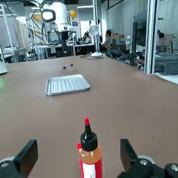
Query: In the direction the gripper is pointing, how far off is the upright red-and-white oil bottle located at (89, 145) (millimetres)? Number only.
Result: 26
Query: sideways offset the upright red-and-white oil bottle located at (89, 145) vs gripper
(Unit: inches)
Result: 0.4 to the right
